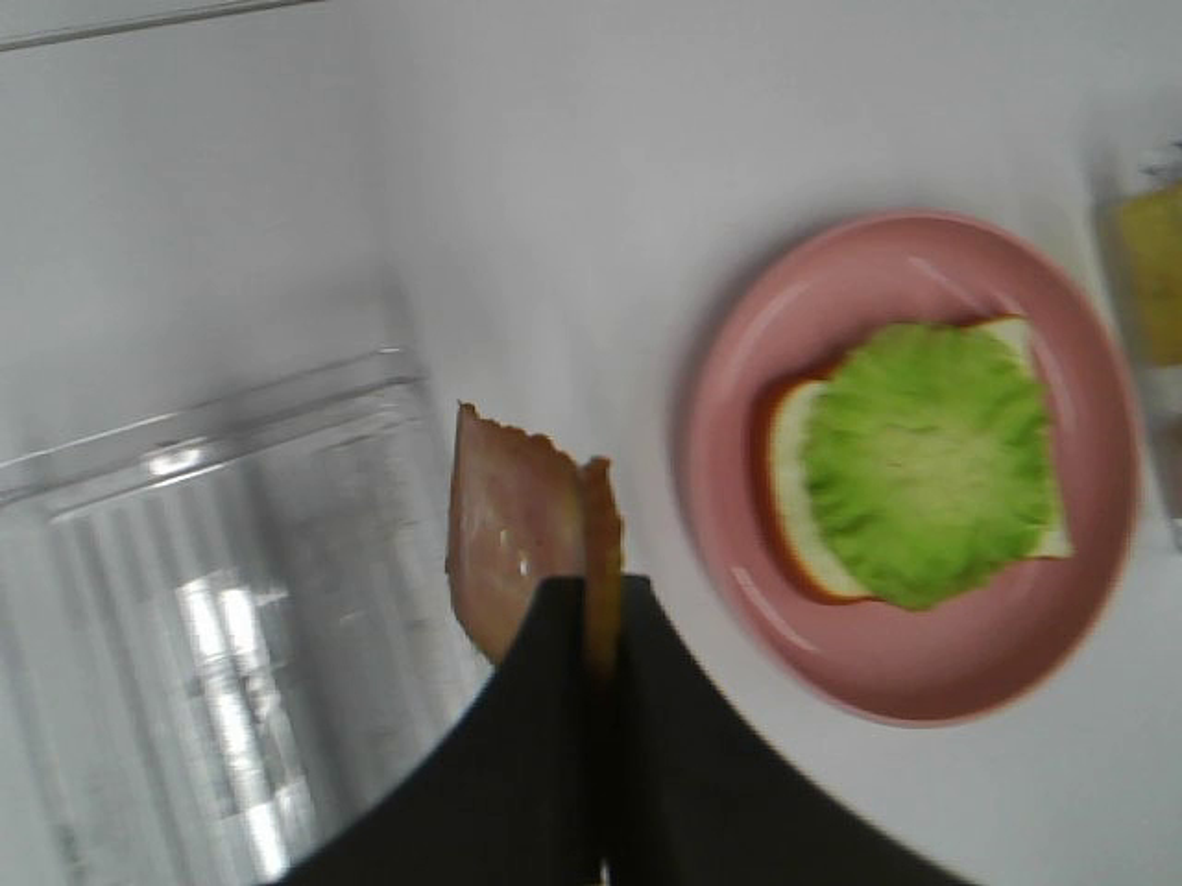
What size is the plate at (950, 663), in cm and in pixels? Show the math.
Actual span ≈ 20.1 cm
Edges: (748, 294), (1086, 632)
Span in the image = √((1086 − 748)² + (632 − 294)²) = 478 px
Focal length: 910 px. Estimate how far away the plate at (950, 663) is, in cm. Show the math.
Depth = focal length × actual span ÷ span in the image = 910 × 20.1 ÷ 478 = 38.3 cm
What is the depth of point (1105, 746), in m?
0.420
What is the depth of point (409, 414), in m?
0.345
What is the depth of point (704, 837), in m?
0.064
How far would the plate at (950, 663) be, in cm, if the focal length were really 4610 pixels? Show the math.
Depth = focal length × actual span ÷ span in the image = 4610 × 20.1 ÷ 478 = 193.9 cm
